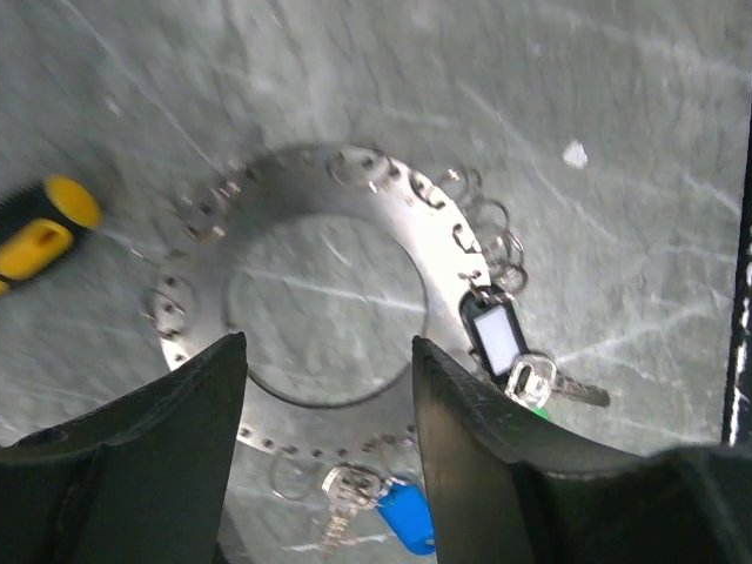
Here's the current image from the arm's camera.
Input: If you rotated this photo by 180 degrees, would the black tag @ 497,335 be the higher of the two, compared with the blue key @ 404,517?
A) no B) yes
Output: A) no
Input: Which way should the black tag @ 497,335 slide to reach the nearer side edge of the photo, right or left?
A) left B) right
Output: B) right
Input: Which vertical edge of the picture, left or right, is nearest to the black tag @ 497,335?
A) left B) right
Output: B) right
